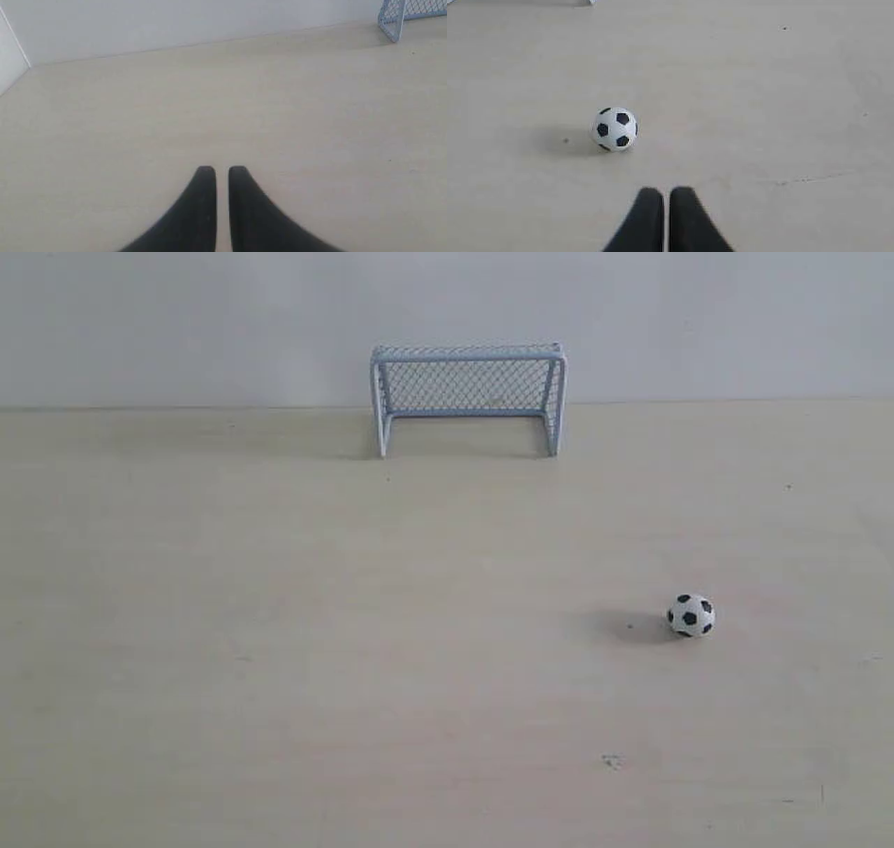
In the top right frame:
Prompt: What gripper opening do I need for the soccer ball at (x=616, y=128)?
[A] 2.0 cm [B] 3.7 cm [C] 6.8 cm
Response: B

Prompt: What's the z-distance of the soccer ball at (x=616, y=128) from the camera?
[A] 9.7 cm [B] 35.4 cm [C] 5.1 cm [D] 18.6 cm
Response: B

